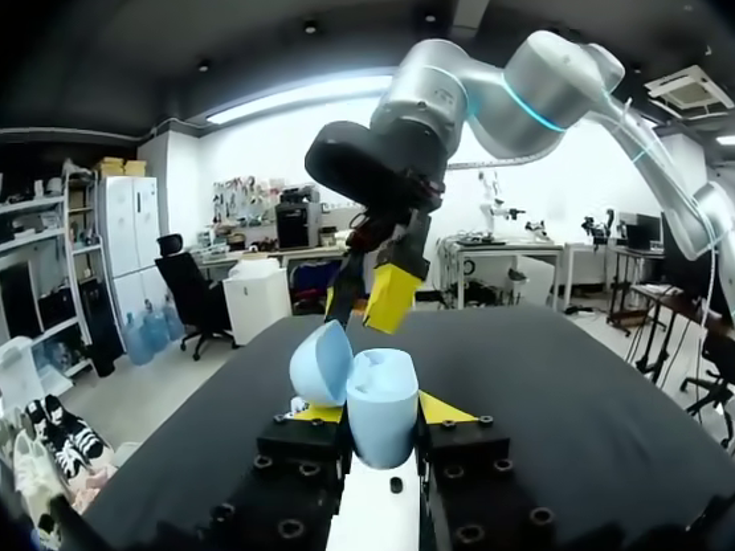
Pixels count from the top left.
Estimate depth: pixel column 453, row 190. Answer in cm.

279.7

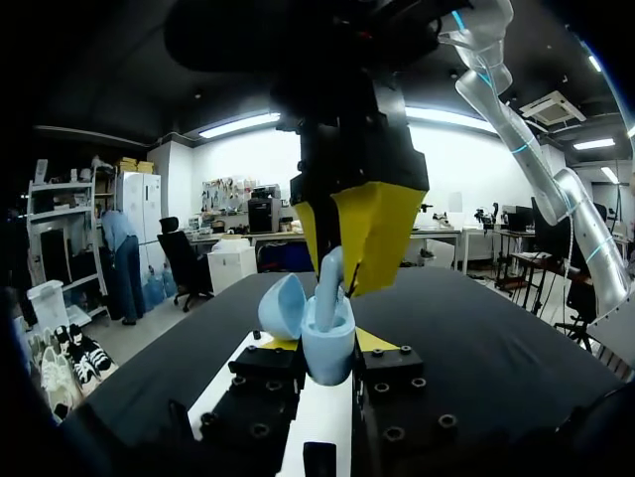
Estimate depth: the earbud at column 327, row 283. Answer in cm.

9.6

